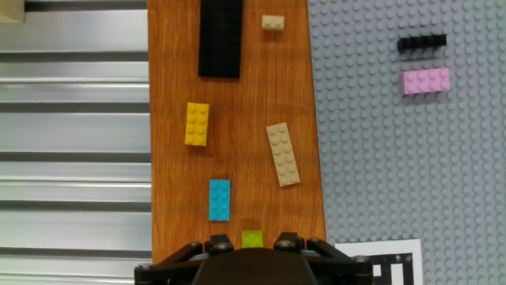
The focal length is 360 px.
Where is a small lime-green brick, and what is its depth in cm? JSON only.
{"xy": [251, 236], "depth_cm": 27.8}
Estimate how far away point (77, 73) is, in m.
0.285
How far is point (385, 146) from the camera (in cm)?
27.5
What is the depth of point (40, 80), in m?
0.287
